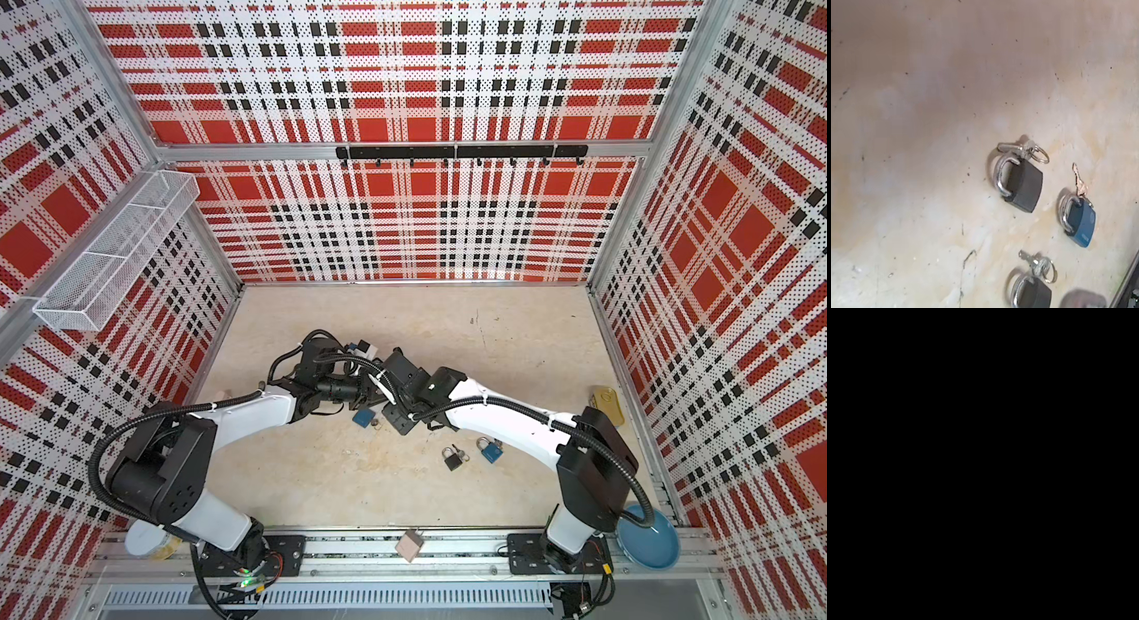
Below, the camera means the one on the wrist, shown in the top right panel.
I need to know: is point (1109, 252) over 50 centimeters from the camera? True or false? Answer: false
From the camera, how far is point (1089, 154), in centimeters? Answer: 36 centimeters
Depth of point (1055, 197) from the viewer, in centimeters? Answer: 32 centimeters
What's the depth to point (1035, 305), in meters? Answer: 0.28 meters
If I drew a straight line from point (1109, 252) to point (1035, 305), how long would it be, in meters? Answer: 0.19 meters
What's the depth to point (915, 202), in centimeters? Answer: 20 centimeters
